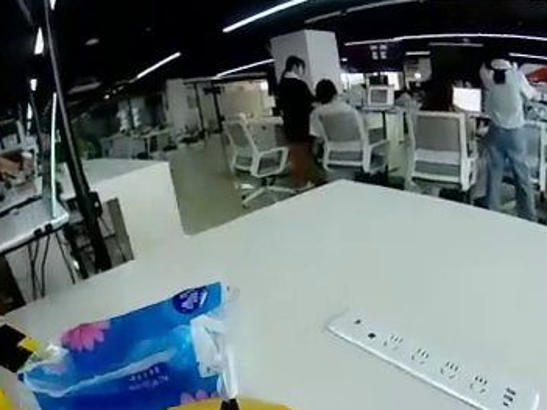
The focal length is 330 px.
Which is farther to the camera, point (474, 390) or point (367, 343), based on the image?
point (367, 343)

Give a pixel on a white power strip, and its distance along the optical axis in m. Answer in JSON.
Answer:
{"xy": [430, 367], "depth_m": 0.316}

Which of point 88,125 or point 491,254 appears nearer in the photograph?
point 491,254

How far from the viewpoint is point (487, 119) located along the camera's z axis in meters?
2.126

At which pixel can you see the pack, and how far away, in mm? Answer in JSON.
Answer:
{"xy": [119, 378], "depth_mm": 120}

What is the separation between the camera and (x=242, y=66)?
575.0 cm

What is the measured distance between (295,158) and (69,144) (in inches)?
112.11

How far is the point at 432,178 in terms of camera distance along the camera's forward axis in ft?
7.656

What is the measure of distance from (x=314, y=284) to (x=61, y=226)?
48.2 centimetres

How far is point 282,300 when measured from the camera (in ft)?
1.590

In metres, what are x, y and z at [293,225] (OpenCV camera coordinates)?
(0.048, 0.047, 0.771)

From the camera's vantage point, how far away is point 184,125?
5563mm

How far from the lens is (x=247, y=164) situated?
334.1cm

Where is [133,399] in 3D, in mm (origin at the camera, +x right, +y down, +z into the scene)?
(-61, 87, 118)

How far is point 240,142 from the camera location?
338.4 centimetres

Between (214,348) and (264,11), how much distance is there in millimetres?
5408

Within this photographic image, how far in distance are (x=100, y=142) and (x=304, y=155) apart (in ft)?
11.440

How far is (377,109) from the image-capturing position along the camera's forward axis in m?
3.403

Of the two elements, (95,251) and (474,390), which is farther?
(95,251)
